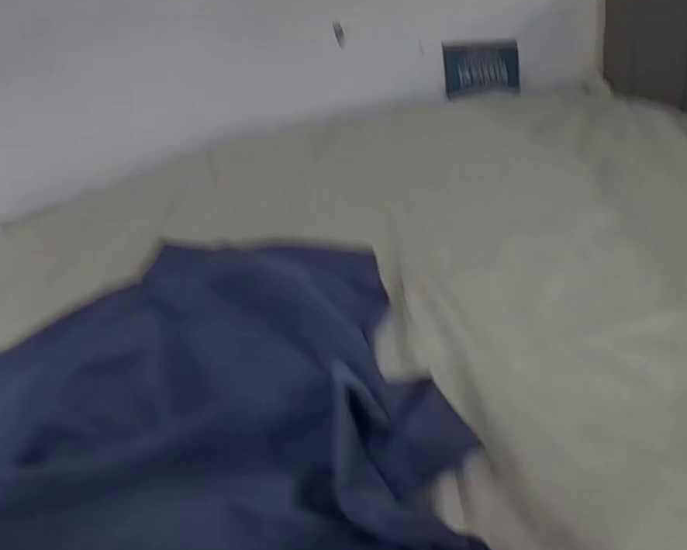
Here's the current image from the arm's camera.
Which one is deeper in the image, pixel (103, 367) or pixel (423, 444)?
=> Pixel (103, 367)
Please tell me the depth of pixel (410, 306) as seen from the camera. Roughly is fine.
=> 307 millimetres
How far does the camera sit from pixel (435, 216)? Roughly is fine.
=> 408 millimetres
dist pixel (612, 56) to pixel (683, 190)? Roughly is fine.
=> 601 millimetres
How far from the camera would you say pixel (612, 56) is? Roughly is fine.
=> 768 millimetres
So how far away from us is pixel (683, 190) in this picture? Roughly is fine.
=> 364 millimetres
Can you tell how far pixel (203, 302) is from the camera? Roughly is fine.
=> 337 millimetres
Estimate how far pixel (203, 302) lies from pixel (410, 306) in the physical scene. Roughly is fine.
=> 159 millimetres
